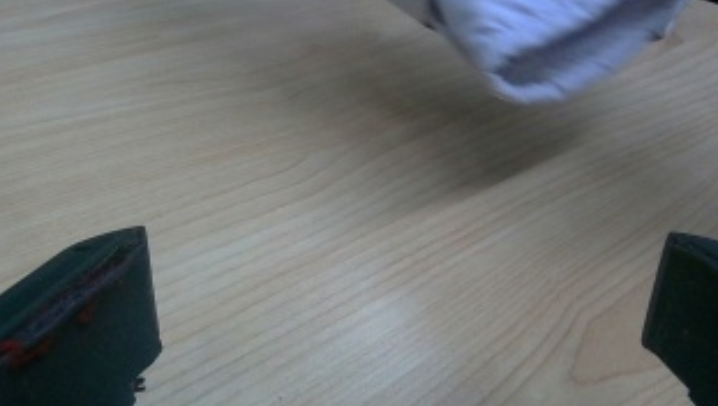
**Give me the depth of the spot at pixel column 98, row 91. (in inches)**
Roughly 9.7 in.

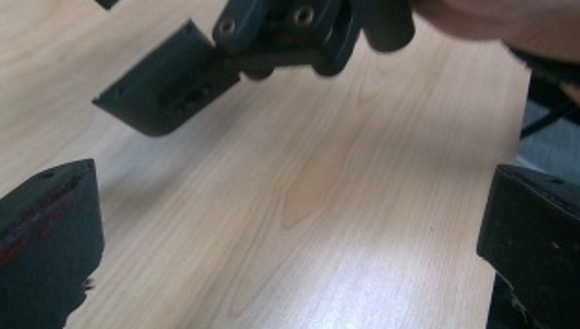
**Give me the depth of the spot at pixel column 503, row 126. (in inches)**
Roughly 13.7 in.

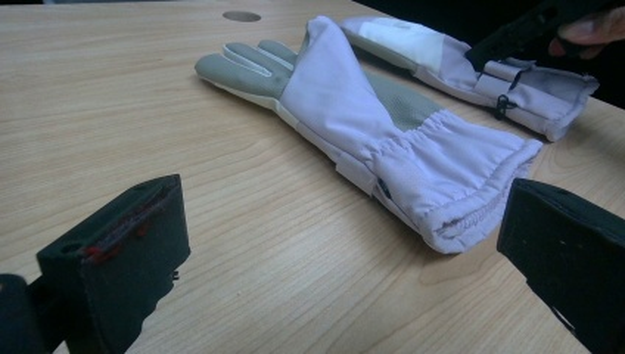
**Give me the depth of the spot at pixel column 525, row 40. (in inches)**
Roughly 9.9 in.

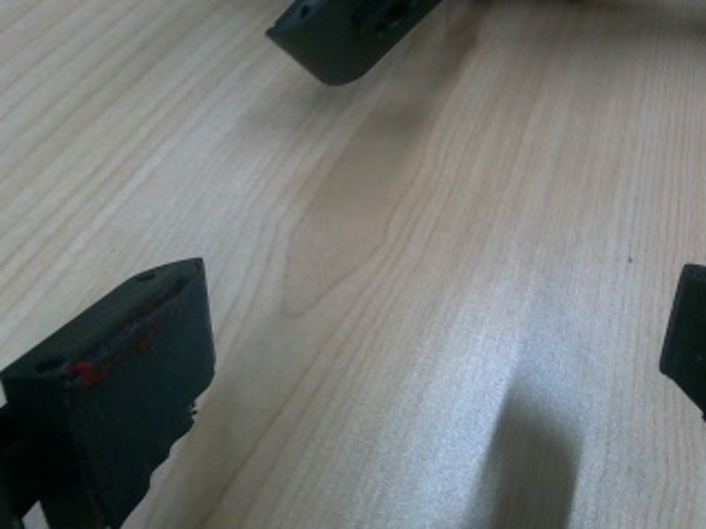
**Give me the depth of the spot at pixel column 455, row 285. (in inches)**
Roughly 4.9 in.

